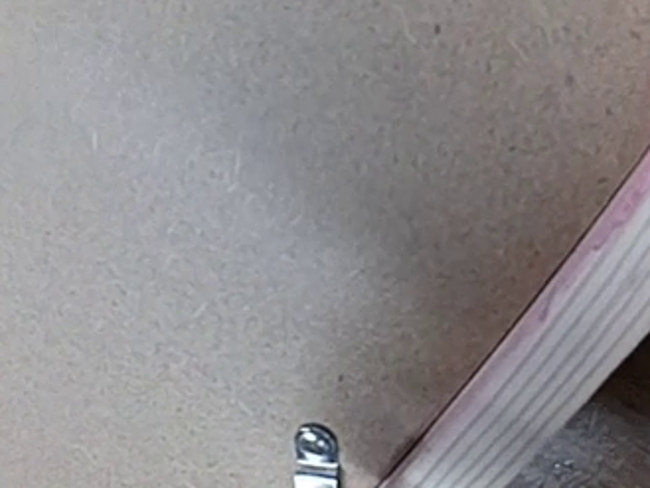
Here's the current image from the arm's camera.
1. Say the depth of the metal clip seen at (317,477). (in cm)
12.2 centimeters
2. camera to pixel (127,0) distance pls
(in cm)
10.5 centimeters
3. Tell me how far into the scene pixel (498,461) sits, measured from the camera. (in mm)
99 millimeters
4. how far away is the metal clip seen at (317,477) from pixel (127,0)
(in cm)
9.1 centimeters
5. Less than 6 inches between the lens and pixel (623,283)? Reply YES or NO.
YES
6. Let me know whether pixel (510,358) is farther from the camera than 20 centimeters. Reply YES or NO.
NO
